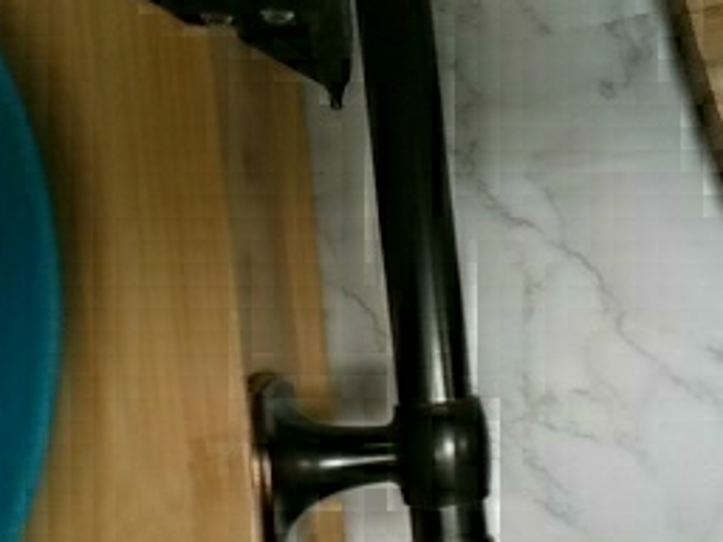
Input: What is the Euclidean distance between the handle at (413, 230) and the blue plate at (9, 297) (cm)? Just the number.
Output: 10.3
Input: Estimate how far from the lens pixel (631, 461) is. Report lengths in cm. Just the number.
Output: 31.7
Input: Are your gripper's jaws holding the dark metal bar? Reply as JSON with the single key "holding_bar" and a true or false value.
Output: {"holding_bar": false}
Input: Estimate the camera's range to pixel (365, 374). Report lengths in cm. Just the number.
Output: 33.0
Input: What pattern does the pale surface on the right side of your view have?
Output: Grey marble-like veins
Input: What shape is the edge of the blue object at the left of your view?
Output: Its visible edge is a smooth, rounded curve.
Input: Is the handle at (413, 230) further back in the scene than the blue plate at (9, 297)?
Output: yes
